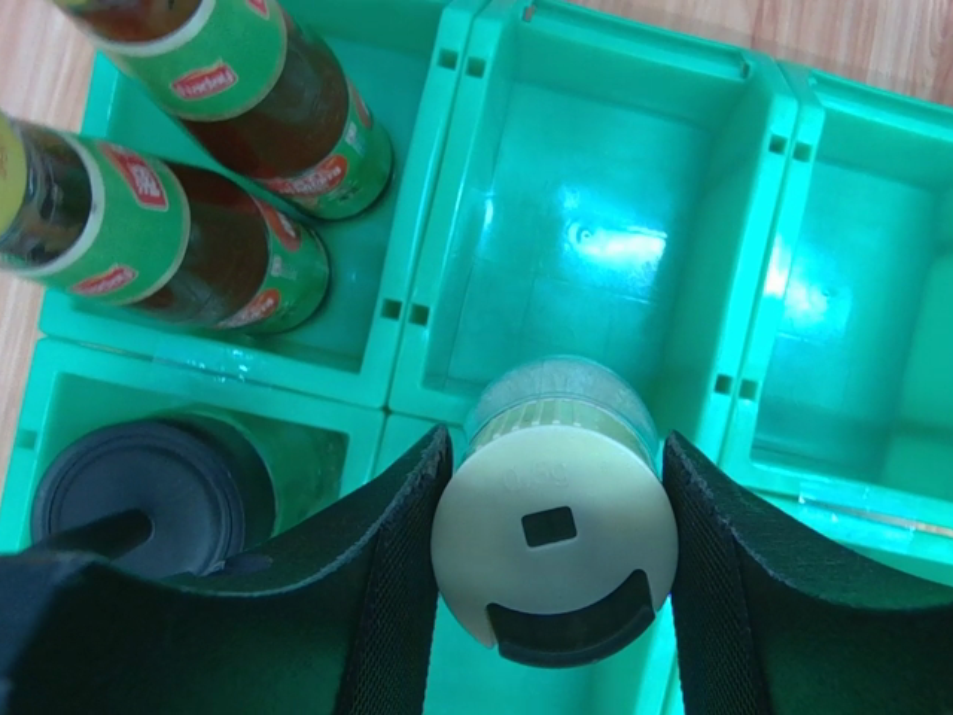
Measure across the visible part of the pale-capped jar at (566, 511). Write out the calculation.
Real span ≈ 4.2 cm
Opposite edges: (431, 537), (664, 493)
Apparent span = √((664 - 431)² + (537 - 493)²) = 237 px
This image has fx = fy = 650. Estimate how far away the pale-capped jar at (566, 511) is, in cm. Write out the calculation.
Depth = focal length × real span / apparent span = 650 × 4.2 / 237 = 11.5 cm
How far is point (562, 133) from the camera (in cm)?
30.3
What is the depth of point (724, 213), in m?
0.262
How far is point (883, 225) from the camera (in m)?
0.315
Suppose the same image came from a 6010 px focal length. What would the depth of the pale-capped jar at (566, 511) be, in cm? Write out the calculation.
Depth = focal length × real span / apparent span = 6010 × 4.2 / 237 = 106.5 cm
